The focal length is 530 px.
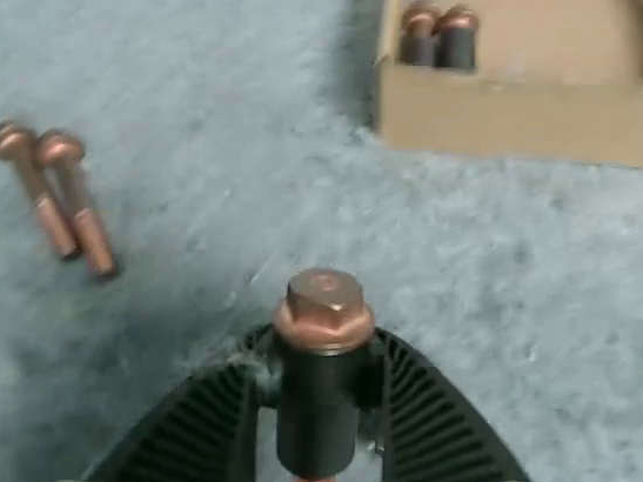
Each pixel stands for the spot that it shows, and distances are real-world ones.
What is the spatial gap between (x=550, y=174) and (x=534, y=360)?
94 millimetres

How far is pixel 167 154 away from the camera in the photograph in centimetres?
26.0

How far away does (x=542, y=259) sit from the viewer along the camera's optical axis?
222 millimetres

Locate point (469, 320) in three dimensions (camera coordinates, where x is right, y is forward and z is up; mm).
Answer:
(59, 209, -32)

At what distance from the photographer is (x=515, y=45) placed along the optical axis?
0.970ft

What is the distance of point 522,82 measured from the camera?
20.8 cm

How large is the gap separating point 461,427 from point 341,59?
0.24 metres

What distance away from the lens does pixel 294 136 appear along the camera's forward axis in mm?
264

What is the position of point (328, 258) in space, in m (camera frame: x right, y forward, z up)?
(0.003, 0.226, -0.007)

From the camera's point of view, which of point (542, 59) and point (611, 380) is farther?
point (542, 59)

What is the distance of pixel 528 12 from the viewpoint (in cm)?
31.2

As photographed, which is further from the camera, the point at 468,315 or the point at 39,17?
the point at 39,17

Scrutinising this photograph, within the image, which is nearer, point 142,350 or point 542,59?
point 142,350

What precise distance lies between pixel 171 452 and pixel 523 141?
8.03 inches

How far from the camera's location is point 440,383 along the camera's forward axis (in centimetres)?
10.2

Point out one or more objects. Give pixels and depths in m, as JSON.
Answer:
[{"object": "box", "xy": [549, 118], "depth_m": 0.221}]

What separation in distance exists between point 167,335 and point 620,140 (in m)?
0.21

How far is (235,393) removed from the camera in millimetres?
101
